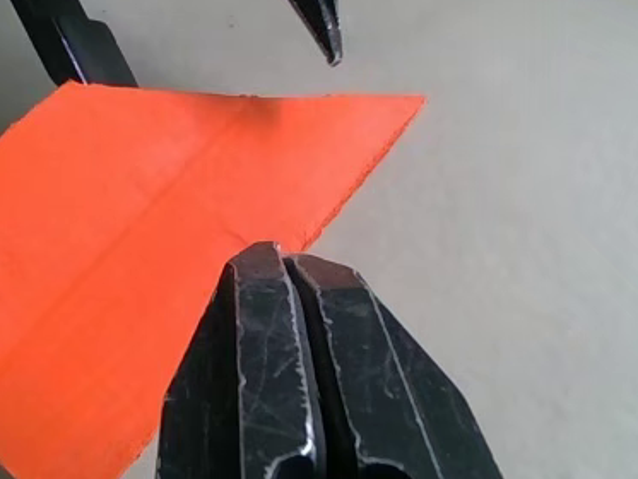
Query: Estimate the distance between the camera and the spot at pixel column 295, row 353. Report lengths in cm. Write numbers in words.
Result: Seven centimetres
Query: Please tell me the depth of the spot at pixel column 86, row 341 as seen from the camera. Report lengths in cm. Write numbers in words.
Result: Fifteen centimetres
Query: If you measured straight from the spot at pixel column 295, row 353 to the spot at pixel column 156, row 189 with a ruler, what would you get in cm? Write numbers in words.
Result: Ten centimetres
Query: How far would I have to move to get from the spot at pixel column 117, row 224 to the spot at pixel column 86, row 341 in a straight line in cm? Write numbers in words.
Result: Three centimetres
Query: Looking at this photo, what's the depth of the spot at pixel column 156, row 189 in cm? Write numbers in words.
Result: Sixteen centimetres
